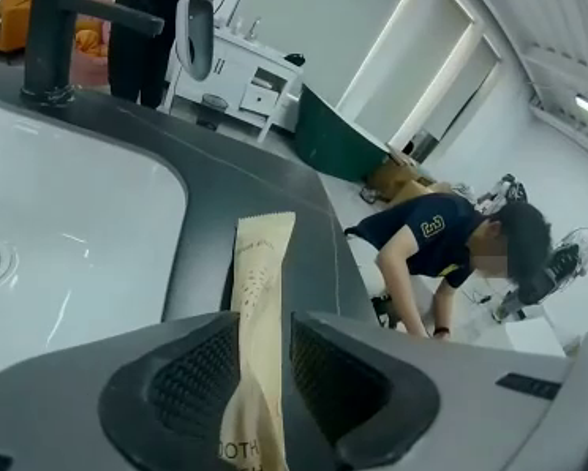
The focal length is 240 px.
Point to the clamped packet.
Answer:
(266, 294)

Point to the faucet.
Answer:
(68,10)

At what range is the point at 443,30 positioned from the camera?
6.617 feet

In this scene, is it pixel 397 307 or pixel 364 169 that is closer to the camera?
pixel 397 307

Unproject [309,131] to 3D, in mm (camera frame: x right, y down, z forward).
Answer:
(160, -993, 2158)

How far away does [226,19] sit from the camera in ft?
5.591

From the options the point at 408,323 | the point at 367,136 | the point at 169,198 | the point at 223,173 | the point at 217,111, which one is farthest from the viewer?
the point at 367,136

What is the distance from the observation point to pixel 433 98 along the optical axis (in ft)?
8.483

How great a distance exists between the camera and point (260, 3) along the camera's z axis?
5.442ft

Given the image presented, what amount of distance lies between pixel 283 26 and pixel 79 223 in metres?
2.741

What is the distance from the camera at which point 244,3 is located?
1629mm

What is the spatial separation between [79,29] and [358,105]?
2810mm

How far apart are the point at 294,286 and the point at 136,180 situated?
0.585 feet

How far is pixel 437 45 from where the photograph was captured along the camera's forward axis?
2.155 metres

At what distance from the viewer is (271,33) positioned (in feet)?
6.266

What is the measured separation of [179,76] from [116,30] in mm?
986

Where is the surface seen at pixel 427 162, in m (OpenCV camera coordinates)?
(2.110, -1.078, 3.395)

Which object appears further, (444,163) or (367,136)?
(444,163)

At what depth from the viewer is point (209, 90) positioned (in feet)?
5.585
